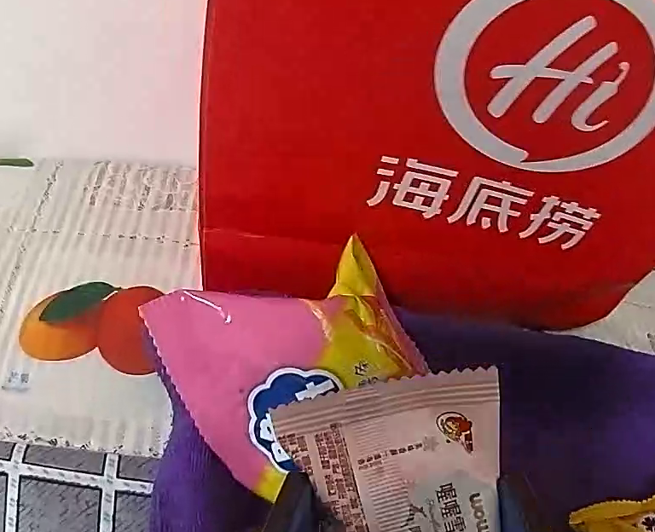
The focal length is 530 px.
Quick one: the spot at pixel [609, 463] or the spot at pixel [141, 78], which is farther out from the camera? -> the spot at pixel [141, 78]
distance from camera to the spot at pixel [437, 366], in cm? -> 22.4 centimeters
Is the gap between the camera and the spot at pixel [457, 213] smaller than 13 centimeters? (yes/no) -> no
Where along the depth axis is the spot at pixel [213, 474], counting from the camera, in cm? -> 17.0 centimeters
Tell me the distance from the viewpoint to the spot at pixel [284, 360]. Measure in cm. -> 16.0 centimeters
